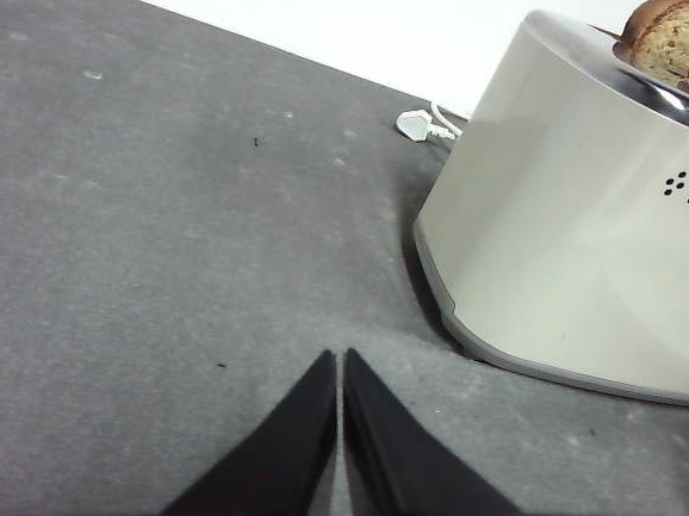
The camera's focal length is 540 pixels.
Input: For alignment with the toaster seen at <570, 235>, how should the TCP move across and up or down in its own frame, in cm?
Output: right by 11.4 centimetres, down by 2.4 centimetres
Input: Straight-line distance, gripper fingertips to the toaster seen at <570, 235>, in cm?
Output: 18.9 centimetres
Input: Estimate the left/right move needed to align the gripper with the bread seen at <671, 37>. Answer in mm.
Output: right by 191 millimetres
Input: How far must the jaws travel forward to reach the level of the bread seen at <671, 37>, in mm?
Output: 230 millimetres
